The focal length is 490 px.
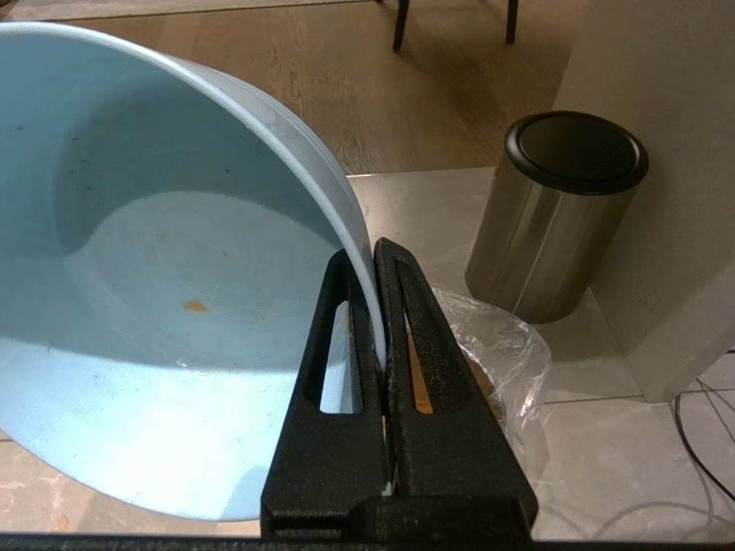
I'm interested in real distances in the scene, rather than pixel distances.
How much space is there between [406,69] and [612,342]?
1062 millimetres

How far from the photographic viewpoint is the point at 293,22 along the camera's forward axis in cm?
177.4

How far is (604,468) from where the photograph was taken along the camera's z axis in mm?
756

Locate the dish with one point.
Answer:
[92,253]

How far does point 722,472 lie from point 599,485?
0.19m

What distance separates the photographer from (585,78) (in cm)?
93.0

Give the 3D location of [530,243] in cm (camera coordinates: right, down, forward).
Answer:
(25.3, -4.9, 78.9)

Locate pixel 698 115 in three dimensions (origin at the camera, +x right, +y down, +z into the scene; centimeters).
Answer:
(43.7, -21.3, 67.9)

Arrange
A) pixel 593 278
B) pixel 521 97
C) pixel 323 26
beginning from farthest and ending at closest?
pixel 323 26
pixel 521 97
pixel 593 278

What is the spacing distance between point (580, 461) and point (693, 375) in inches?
8.32

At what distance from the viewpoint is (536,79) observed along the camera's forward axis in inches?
60.08

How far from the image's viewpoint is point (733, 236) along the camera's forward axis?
2.117ft

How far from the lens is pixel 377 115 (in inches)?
54.38

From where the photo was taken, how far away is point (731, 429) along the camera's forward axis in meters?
0.80

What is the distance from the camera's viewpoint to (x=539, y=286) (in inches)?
33.31

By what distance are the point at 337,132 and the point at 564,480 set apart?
974 millimetres

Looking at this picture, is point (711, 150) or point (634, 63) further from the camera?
point (634, 63)

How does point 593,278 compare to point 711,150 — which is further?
point 593,278
